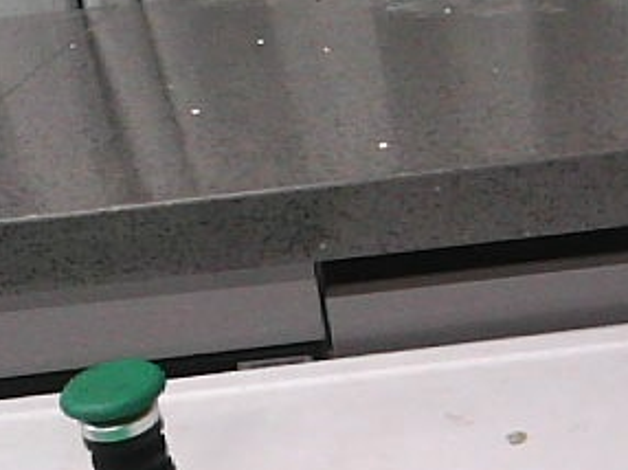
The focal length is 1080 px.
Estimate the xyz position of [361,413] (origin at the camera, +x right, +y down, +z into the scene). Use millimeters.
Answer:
(22, 84, 505)

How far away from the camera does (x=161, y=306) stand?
1.835 feet

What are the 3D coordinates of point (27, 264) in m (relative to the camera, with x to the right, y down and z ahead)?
(-0.138, 0.015, 0.537)

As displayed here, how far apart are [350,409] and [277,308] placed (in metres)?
0.075

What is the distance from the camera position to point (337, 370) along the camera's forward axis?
1.792 feet

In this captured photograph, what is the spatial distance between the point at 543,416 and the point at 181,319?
0.195 metres

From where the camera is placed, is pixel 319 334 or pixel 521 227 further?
pixel 319 334

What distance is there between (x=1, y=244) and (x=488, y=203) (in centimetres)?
23.4

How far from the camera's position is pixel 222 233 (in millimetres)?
526

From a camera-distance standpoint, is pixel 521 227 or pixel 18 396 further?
pixel 18 396

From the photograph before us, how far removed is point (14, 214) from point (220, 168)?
0.337 feet

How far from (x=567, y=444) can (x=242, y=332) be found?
0.616ft

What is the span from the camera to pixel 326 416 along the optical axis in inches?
19.99

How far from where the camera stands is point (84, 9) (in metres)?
1.131

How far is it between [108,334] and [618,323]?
26.5 cm

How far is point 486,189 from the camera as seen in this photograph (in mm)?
511

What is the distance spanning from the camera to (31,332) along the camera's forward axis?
1.863 ft

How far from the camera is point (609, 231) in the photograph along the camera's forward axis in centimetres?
54.3

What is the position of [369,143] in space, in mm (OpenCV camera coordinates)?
(29, -48, 569)

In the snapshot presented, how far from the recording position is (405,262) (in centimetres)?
56.6
